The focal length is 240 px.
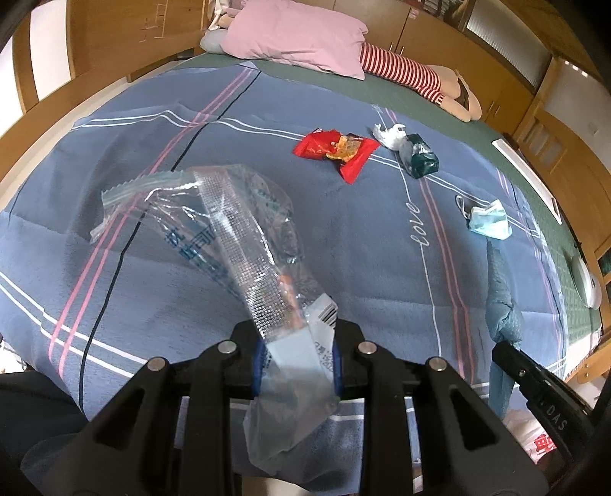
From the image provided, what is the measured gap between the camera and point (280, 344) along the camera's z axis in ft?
0.258

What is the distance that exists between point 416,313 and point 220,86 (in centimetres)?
49.1

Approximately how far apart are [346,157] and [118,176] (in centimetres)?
26.2

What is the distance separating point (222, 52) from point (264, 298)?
87.8 cm

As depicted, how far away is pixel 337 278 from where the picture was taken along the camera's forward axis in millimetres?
187

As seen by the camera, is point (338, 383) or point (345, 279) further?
point (345, 279)

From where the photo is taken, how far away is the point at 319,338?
8.4cm

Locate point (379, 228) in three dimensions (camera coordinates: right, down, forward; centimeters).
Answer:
(8.5, -1.7, 22.9)

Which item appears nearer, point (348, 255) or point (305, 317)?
point (305, 317)

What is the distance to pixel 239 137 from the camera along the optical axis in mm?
276

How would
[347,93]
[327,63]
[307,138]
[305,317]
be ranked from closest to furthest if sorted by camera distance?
[305,317] → [307,138] → [347,93] → [327,63]

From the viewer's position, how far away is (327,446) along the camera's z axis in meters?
0.113

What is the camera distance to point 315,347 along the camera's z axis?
7.8cm

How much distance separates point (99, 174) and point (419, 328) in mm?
369

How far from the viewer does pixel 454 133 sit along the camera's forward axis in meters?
0.534

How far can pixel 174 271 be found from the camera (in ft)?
0.533

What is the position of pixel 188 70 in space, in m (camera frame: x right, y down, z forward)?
(-0.271, -0.442, 0.420)
